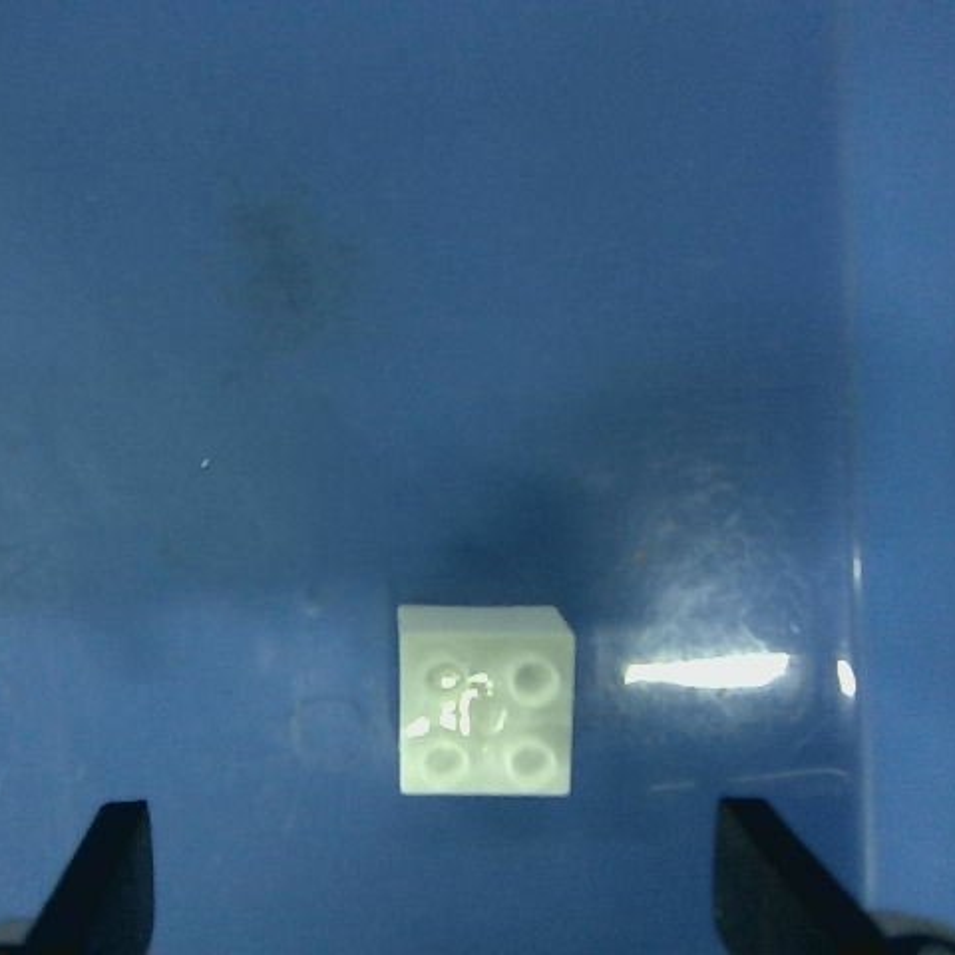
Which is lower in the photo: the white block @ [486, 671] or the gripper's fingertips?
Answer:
The gripper's fingertips are lower in the photo.
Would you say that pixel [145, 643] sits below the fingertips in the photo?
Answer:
No.
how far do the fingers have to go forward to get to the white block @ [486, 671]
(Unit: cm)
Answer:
The white block @ [486, 671]: 1 centimeter.
